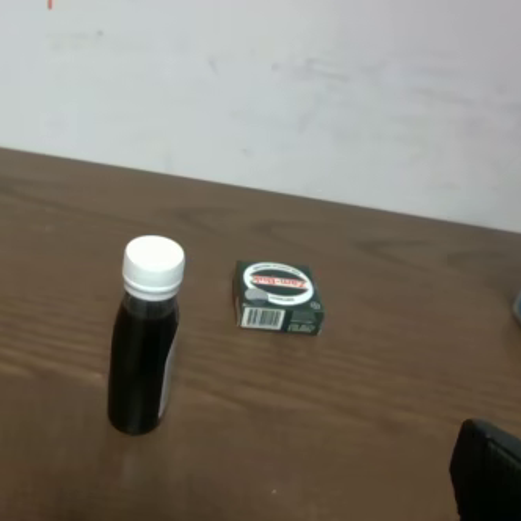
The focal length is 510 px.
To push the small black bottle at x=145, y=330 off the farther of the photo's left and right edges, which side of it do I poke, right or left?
left
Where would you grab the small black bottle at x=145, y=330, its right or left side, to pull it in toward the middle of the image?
right
